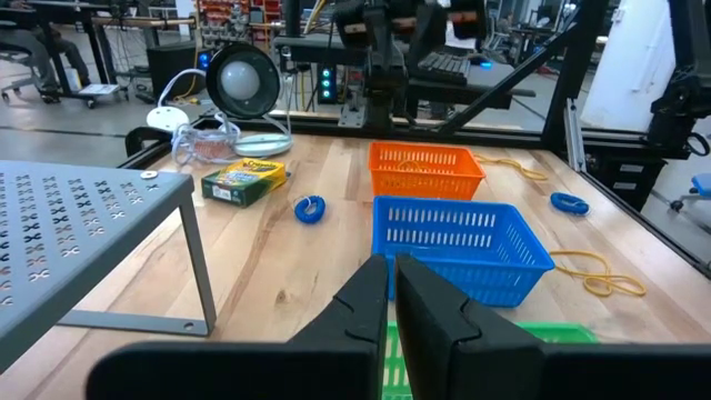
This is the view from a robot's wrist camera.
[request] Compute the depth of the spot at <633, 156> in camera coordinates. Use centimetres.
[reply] 73.5 centimetres
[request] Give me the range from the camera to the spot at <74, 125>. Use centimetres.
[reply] 321.1 centimetres
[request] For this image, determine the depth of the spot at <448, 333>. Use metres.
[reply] 0.063 metres
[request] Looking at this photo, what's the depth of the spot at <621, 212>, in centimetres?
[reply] 51.3 centimetres
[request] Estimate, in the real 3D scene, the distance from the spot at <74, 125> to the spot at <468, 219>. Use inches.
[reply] 155.8 inches
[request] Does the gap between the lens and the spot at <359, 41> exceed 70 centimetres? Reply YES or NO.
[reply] NO
